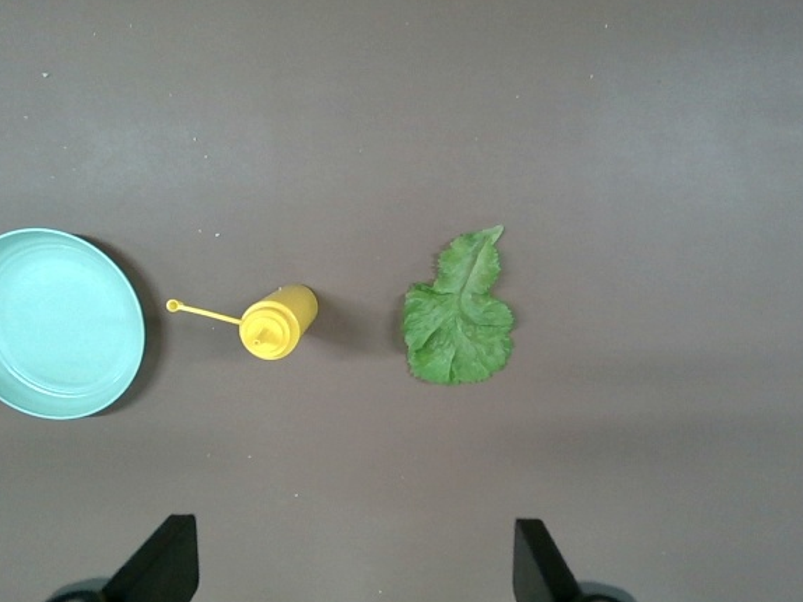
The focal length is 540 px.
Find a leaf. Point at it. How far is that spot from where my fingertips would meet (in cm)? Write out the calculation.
Where the fingertips would meet: at (361, 531), depth ≈ 16.4 cm
Leaf: at (456, 325), depth ≈ 55.3 cm
Ahead = object depth - fingertip depth = 55.3 - 16.4 = 38.9 cm
Right of the fingertips ≈ 7.2 cm
Down from the fingertips ≈ -6.9 cm
Straight-line distance = sqrt(ahead^2 + right^2 + down^2) = sqrt(38.9^2 + 7.2^2 + (-6.9)^2) = 40.2 cm
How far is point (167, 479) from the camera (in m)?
0.604
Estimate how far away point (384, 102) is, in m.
0.526
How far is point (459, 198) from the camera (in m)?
0.541
